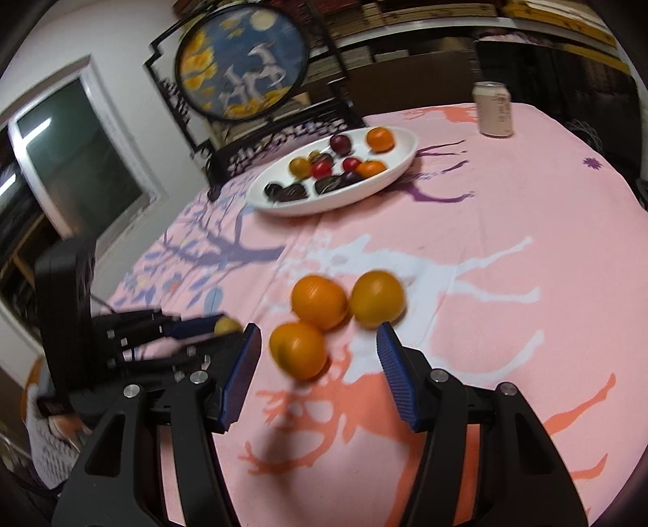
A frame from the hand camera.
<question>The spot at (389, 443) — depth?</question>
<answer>4.2 in</answer>
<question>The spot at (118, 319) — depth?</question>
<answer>6.0 in</answer>
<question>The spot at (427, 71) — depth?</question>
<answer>30.4 in</answer>
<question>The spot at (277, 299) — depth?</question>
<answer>8.6 in</answer>
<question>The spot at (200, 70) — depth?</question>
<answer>14.9 in</answer>
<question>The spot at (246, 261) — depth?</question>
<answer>11.1 in</answer>
